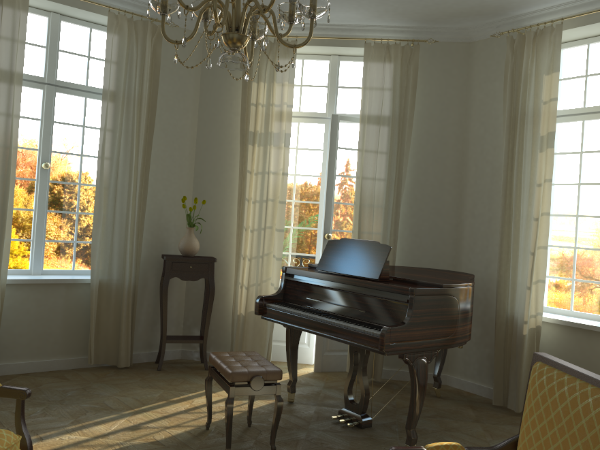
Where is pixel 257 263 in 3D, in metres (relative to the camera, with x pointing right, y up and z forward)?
(-0.44, -0.40, 6.22)

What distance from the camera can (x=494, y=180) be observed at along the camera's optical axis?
579cm

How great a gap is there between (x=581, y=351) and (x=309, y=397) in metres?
2.34

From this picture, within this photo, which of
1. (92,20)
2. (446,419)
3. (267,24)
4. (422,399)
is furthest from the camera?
(92,20)

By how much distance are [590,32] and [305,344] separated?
4156mm

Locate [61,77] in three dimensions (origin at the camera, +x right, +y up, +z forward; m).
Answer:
(-2.33, 1.45, 5.94)

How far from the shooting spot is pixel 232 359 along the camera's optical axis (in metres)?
4.19

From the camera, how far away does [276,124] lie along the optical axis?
6184mm

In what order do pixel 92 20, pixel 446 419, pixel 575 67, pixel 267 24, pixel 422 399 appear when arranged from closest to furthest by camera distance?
pixel 267 24 < pixel 422 399 < pixel 446 419 < pixel 575 67 < pixel 92 20

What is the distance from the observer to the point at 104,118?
571 cm

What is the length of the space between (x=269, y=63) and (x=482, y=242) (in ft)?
9.21

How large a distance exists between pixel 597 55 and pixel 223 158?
3.75 metres

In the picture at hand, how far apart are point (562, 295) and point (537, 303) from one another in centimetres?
50

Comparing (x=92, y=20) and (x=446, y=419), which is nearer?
(x=446, y=419)

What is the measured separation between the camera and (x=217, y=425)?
449 centimetres

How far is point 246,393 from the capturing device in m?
3.92

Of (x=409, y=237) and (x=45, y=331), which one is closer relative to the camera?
(x=45, y=331)

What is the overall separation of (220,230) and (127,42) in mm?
2084

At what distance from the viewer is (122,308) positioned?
585 cm

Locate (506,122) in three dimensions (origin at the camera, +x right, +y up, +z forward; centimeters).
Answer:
(189, 93, 548)

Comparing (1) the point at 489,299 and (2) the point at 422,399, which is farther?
(1) the point at 489,299

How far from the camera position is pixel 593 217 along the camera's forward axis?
532cm

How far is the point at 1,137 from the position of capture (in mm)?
5175
